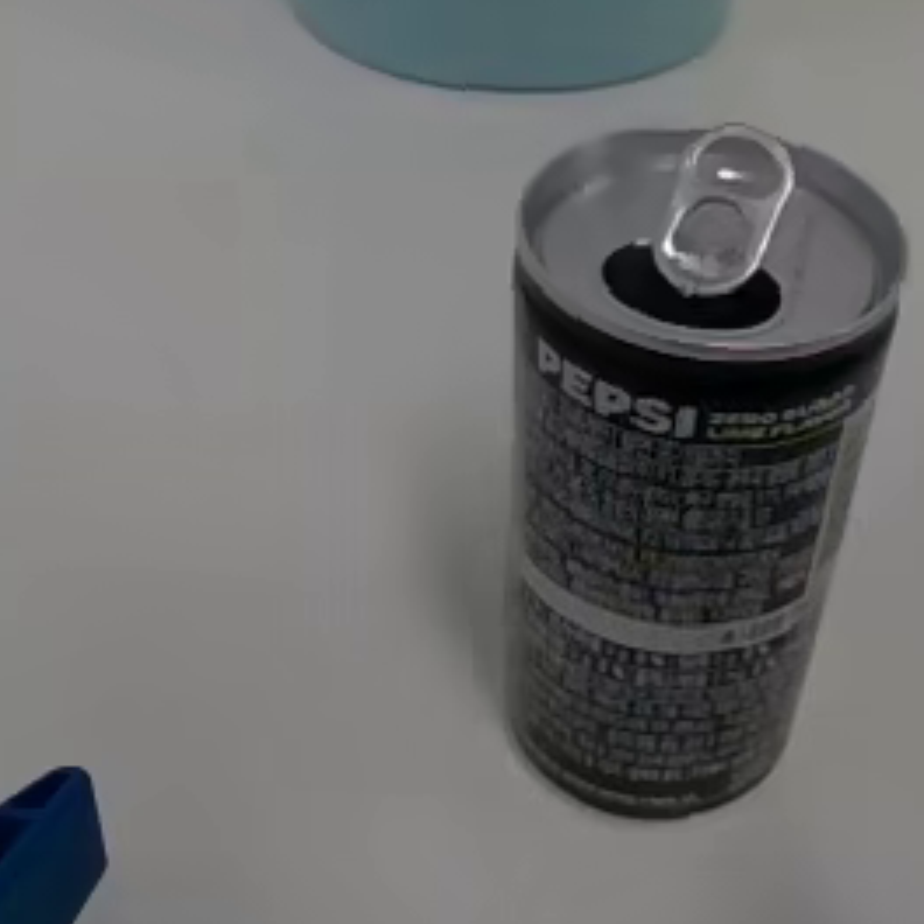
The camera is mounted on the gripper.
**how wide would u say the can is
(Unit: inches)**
1.9 inches.

